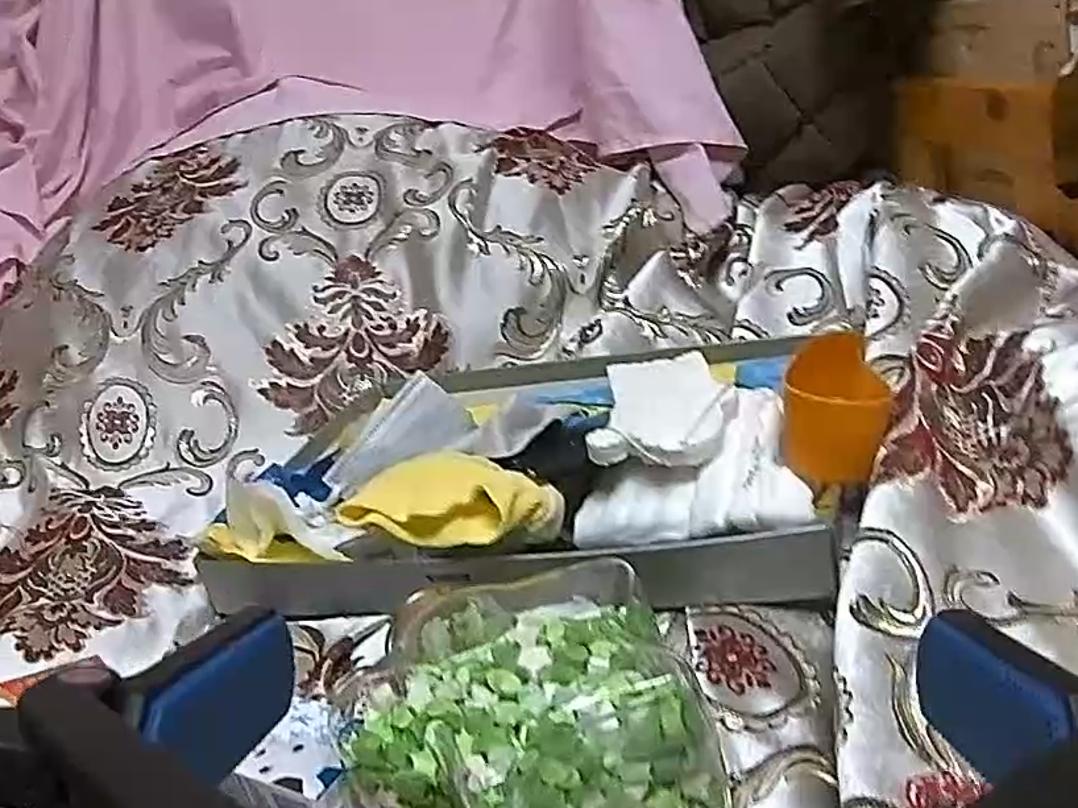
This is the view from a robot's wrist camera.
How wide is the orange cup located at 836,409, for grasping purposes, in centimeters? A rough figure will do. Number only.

5

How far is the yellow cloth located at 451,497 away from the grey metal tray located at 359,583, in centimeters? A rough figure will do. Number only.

8

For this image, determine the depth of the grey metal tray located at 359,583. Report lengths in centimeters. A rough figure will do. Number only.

48

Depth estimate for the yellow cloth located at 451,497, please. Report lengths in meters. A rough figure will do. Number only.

0.44

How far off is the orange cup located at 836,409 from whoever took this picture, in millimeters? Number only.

427

